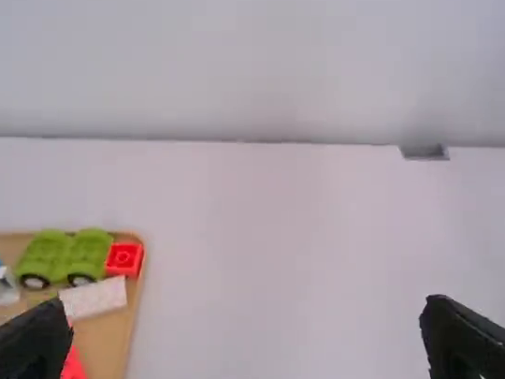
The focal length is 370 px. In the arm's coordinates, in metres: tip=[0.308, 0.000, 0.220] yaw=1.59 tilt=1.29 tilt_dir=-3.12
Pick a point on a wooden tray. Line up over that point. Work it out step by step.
Wooden tray: pixel (102, 337)
Where the gripper would land: below the image
Error right in the image ≈ -0.141 m
Error up in the image ≈ 0.112 m
Image right, in the arm's axes = (cos(yaw), sin(yaw)) = (cos(1.59), sin(1.59)) = (-0.019, 1.000)
Image up, in the arm's axes = (-sin(yaw), cos(yaw)) = (-1.000, -0.019)
Move = error right × image right + error up × image up = -0.141 × (-0.019, 1.000) + 0.112 × (-1.000, -0.019) = (-0.109, -0.143) m
Target = tip + move = (0.308, 0.000) + (-0.109, -0.143) = (0.199, -0.143) m
Distance to move = √((-0.109)² + (-0.143)²) = 0.180 m
Lined up before moving (within 0.02 m)? 0.180 ≥ 0.02, so no
